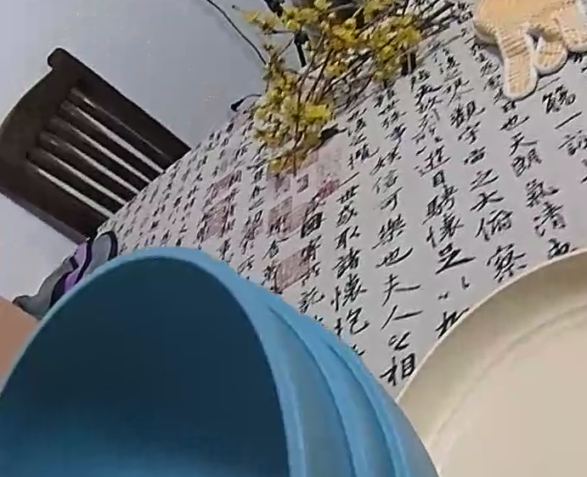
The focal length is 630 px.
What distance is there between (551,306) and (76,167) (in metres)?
1.03

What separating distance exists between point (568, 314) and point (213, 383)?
16.4cm

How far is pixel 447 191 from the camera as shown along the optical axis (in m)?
0.41

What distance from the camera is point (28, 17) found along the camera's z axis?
1282mm

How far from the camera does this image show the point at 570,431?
9.25 inches

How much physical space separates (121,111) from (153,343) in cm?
120.6

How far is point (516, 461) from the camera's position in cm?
24.4

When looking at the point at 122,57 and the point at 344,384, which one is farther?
the point at 122,57

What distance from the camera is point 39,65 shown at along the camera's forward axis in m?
1.24

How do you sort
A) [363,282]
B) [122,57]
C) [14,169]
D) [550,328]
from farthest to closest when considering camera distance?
[122,57] > [14,169] > [363,282] > [550,328]

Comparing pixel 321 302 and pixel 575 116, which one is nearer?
pixel 575 116

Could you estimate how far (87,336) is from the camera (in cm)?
17.1

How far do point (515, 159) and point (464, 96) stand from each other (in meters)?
0.11

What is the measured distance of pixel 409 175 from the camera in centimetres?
45.3

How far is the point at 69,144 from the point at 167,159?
242 mm

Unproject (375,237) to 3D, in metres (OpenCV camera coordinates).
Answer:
(0.056, -0.001, 0.431)

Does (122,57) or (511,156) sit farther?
(122,57)

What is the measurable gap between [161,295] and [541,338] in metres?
0.18

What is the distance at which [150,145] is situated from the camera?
51.75 inches

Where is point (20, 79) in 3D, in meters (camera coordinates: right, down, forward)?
(-0.554, -0.344, 1.179)

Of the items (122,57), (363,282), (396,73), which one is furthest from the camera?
(122,57)

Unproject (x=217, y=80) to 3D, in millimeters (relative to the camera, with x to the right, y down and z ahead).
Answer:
(-235, -477, 1850)

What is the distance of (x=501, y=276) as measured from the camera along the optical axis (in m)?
0.33
